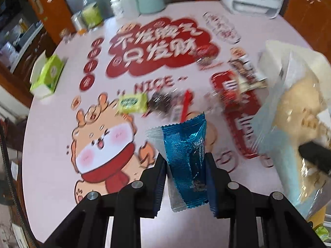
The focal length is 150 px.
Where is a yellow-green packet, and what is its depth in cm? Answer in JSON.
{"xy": [133, 102], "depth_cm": 30.0}
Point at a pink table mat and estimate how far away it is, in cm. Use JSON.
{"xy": [62, 149], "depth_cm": 27.8}
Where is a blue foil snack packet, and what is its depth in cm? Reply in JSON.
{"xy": [186, 146], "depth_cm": 10.8}
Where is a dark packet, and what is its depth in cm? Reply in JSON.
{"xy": [164, 103], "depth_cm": 30.0}
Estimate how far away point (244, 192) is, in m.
0.069
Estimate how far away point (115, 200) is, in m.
0.069
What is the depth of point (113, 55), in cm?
39.1
